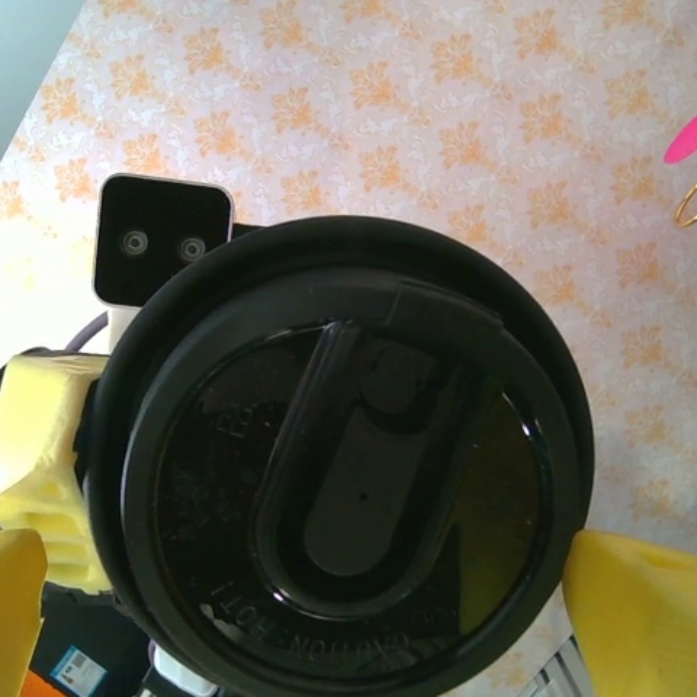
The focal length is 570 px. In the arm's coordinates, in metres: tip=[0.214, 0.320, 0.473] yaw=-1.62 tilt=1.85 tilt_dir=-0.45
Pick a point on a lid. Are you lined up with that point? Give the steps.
Lid: pixel (352, 482)
Going straight down, the gripper lands at: (307, 557)
Offset right in the picture ≈ 0.015 m
Offset up in the picture ≈ -0.007 m (measured in the arm's xy plane; from this camera angle, the point appears above the landing spot)
Picture right, in the arm's axes = (cos(yaw), sin(yaw)) = (cos(-1.62), sin(-1.62)) = (-0.049, -0.999)
Picture up, in the arm's axes = (-sin(yaw), cos(yaw)) = (0.999, -0.049)
Move = offset right · picture right + offset up · picture up = 0.015 · (-0.049, -0.999) + (-0.007) · (0.999, -0.049) = (-0.008, -0.015) m
Target = tip + move = (0.214, 0.320) + (-0.008, -0.015) = (0.206, 0.305) m
Length of the move = √((-0.008)² + (-0.015)²) = 0.017 m
Lined up (within 0.02 m)? 0.017 < 0.02, so yes
